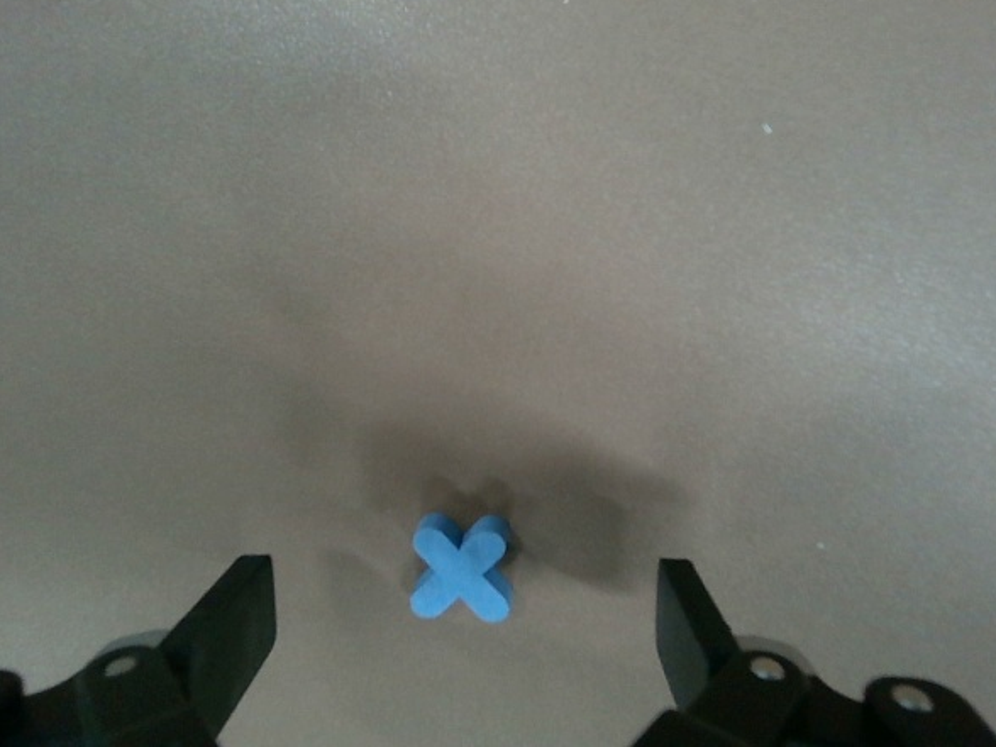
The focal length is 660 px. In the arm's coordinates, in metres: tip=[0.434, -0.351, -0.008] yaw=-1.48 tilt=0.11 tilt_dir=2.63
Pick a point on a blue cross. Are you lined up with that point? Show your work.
Blue cross: pixel (459, 566)
Going straight down, the gripper lands at: (465, 595)
Error right in the image: about -0.001 m
Error up in the image: about 0.012 m
Image right, in the arm's axes = (cos(yaw), sin(yaw)) = (cos(-1.48), sin(-1.48)) = (0.091, -0.996)
Image up, in the arm's axes = (-sin(yaw), cos(yaw)) = (0.996, 0.091)
Move = error right * image right + error up * image up = -0.001 * (0.091, -0.996) + 0.012 * (0.996, 0.091) = (0.012, 0.002) m
Goal = tip + move = (0.434, -0.351) + (0.012, 0.002) = (0.446, -0.349) m
Length of the move = sqrt(0.012^2 + 0.002^2) = 0.012 m
Lined up (within 0.02 m)? 0.012 < 0.02, so yes
